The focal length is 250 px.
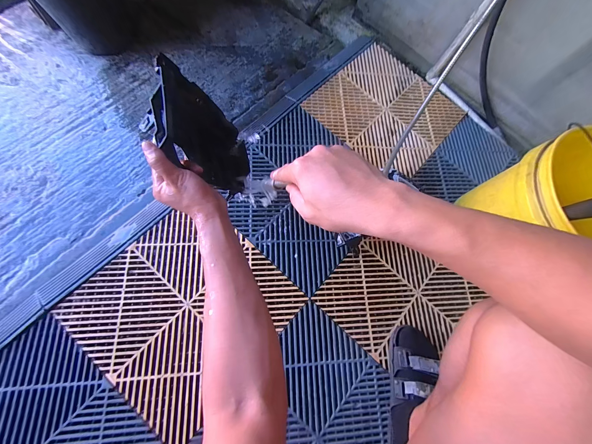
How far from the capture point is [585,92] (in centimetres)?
66.6

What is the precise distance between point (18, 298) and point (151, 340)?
29.9 centimetres

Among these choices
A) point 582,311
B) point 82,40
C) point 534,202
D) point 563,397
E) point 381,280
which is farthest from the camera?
point 82,40

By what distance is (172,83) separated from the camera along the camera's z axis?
0.375 meters

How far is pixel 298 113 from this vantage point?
74.5 cm

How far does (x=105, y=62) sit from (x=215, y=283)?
0.907 m

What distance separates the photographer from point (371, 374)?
56.2 cm

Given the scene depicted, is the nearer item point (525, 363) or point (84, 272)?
point (525, 363)

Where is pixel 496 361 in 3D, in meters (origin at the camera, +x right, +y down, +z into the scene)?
(0.219, 0.153, 0.272)

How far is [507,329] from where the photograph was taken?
0.267m

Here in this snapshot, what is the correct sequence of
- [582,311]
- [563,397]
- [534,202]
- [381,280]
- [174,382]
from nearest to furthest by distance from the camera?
[582,311], [563,397], [534,202], [174,382], [381,280]

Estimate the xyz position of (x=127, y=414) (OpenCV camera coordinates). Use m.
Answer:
(-0.332, 0.379, 0.490)

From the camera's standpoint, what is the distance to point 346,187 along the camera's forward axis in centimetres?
23.3

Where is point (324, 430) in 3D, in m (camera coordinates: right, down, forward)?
(0.059, 0.435, 0.520)

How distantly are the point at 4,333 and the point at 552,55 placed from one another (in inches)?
56.81

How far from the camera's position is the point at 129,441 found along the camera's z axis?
47.3cm

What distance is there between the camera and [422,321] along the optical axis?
0.615 meters

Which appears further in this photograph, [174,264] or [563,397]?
[174,264]

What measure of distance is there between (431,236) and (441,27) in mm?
863

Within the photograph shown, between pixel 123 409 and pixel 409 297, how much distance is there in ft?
2.181

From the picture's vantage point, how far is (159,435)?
481 mm

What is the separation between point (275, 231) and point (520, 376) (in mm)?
488

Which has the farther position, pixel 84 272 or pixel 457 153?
pixel 457 153
